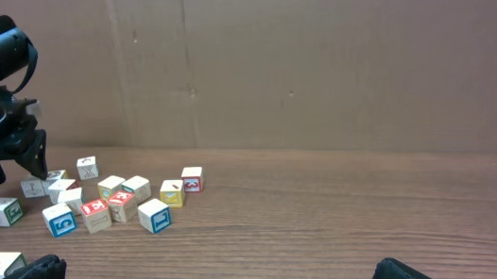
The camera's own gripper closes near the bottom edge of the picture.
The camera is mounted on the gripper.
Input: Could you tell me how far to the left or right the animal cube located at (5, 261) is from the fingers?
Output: 9.5 in left
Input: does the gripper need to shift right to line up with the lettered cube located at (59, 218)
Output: no
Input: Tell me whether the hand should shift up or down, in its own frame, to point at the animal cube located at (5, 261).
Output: down
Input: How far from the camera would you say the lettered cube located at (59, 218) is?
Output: about 15.8 in
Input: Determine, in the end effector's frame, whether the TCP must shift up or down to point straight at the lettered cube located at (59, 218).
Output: down
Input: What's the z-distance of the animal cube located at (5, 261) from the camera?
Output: about 12.8 in
